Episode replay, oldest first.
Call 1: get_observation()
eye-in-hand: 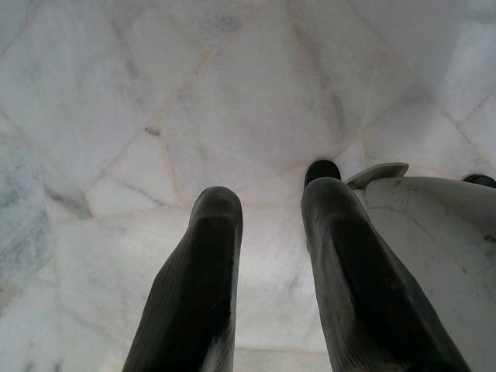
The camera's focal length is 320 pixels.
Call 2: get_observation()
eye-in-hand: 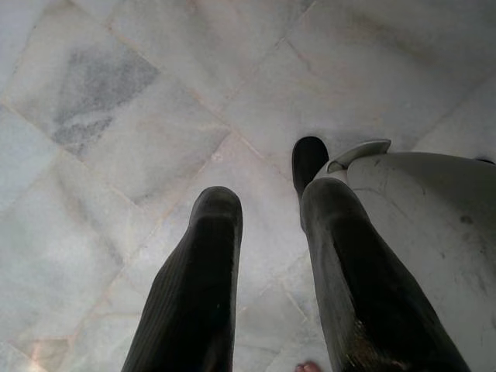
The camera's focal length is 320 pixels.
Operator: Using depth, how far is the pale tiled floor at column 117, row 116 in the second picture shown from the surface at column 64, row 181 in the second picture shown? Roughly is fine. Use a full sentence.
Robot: The pale tiled floor at column 117, row 116 in the second picture shown and the surface at column 64, row 181 in the second picture shown are 179 mm apart.
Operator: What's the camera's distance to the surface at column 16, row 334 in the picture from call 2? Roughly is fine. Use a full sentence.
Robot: The surface at column 16, row 334 in the picture from call 2 lies at roughly 710 mm from the camera.
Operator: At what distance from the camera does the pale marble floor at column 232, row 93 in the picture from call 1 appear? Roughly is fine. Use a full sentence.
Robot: The distance from the camera to the pale marble floor at column 232, row 93 in the picture from call 1 comes out to 610 mm.
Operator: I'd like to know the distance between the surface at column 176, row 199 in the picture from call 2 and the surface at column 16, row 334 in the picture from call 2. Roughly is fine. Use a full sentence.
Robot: In the real scene, the surface at column 176, row 199 in the picture from call 2 and the surface at column 16, row 334 in the picture from call 2 are separated by 494 mm, point to point.
